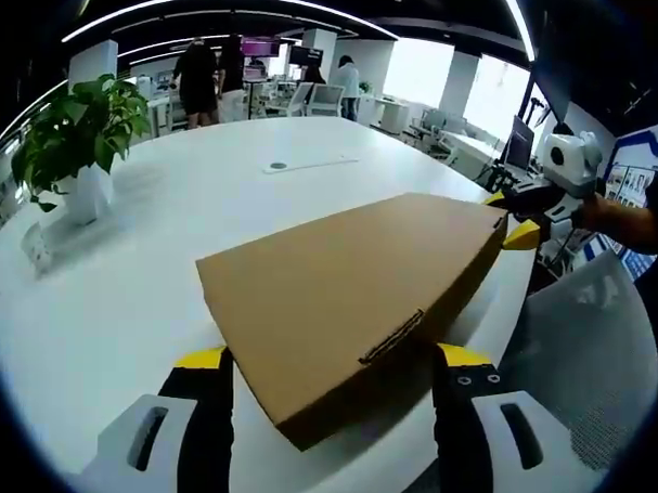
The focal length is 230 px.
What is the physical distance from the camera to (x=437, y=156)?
3718 millimetres

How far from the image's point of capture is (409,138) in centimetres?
437.4

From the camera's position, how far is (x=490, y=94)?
9.850 feet

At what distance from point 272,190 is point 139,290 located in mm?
315

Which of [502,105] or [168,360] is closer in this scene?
[168,360]

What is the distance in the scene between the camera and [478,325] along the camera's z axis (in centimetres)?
27.0

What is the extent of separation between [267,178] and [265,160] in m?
0.11

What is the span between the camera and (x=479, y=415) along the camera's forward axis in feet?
0.15

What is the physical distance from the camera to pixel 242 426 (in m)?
0.15

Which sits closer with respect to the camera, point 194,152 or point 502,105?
point 194,152

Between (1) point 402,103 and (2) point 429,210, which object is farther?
(1) point 402,103

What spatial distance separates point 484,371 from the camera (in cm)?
7.0

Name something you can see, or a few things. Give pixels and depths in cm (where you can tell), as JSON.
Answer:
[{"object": "round white table", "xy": [142, 238], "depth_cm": 29.1}, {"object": "closed brown cardboard shoe box", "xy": [348, 294], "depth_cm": 11.4}, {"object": "potted green plant", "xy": [77, 141]}]

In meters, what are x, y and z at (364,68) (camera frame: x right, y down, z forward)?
(0.934, -4.802, 4.767)

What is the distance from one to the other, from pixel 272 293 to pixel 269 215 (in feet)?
0.93

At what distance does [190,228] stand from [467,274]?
1.250 ft

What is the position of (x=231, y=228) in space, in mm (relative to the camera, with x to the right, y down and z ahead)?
(-157, -30, 345)

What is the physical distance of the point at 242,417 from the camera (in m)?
0.16
